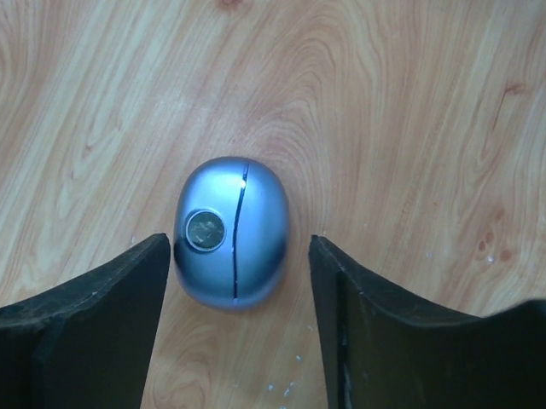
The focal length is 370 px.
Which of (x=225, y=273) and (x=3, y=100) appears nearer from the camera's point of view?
(x=225, y=273)

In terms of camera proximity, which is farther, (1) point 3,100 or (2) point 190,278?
(1) point 3,100

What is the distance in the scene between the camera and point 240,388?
0.541 feet

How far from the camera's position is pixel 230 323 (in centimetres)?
16.7

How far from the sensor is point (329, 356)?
105mm

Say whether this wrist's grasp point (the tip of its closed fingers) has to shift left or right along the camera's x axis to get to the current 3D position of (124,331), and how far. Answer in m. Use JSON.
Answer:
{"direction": "left", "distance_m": 0.024}

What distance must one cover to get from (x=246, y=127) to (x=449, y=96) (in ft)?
0.32

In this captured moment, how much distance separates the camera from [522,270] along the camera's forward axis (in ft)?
0.57

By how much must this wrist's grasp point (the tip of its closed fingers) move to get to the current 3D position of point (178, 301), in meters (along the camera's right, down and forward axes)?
(-0.029, 0.027, 0.018)

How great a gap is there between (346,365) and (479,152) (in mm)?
136

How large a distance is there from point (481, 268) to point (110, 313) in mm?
160

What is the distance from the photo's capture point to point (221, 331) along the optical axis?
0.17 metres

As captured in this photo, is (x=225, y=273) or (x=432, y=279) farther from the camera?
(x=432, y=279)

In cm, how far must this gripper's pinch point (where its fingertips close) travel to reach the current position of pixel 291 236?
3.2

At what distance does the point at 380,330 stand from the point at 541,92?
0.18 meters

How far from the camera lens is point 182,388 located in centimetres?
16.4

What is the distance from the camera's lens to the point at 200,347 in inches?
6.52

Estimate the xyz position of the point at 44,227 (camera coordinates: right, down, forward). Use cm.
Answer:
(-10.8, 1.1, 16.6)

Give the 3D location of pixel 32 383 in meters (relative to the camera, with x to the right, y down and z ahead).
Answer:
(-0.040, 0.030, 0.058)

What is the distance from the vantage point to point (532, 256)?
0.570ft

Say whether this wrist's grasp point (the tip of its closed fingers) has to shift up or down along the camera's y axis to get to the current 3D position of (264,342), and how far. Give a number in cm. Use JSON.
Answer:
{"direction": "down", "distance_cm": 4.6}

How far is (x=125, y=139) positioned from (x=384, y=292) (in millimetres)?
138

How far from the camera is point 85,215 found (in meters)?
0.17

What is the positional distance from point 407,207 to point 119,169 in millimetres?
136

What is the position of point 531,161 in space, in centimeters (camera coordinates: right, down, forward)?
(12.0, -2.0, 17.7)
